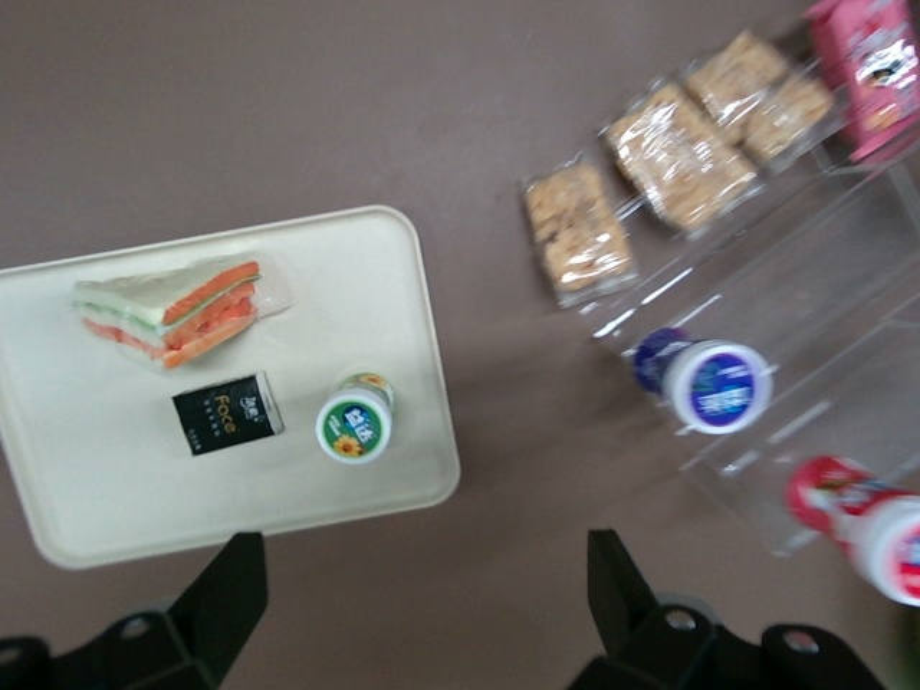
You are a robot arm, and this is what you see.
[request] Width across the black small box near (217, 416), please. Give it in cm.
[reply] 5.1 centimeters
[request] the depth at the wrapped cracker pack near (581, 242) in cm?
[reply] 42.4 centimeters
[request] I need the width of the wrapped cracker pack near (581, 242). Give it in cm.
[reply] 6.6 centimeters
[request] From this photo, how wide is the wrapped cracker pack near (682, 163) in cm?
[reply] 7.4 centimeters
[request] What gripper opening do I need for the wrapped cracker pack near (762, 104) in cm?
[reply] 7.2 centimeters
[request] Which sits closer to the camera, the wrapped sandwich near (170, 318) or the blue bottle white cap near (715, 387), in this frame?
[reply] the blue bottle white cap
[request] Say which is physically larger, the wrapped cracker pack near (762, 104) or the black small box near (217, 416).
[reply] the wrapped cracker pack
